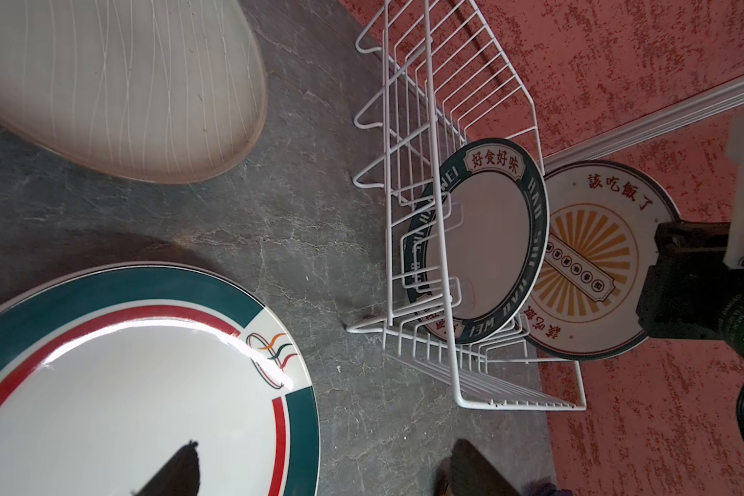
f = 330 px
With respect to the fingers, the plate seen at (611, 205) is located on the right.
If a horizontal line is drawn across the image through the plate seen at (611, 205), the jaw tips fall below it.
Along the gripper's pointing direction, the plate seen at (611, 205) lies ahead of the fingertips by 26.1 centimeters.
